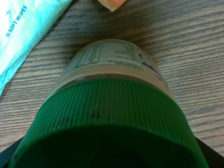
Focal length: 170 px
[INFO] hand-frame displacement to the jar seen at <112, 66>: right 1 millimeter, up 42 millimeters, back 3 millimeters
